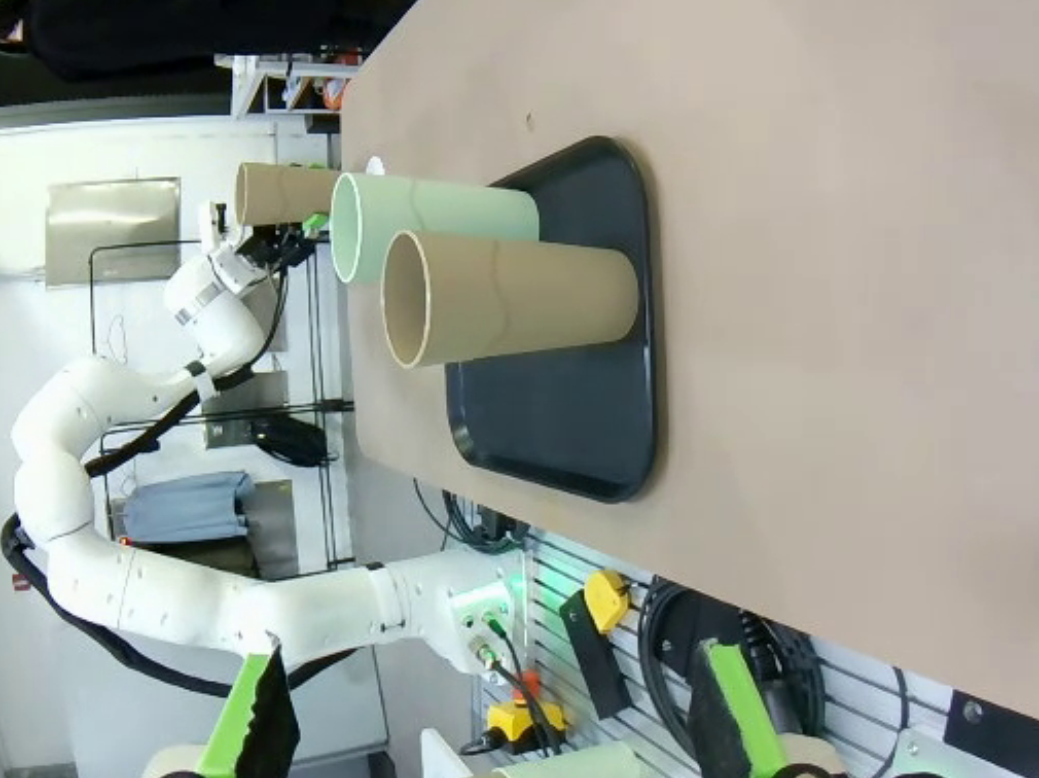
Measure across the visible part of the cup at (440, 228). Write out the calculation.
Real size: about 17.0 cm
Edge pixels: (332, 228), (538, 228)
Size in the image = 538 - 332 = 206 px
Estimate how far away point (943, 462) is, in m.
0.300
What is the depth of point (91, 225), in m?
3.716
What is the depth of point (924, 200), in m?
0.288
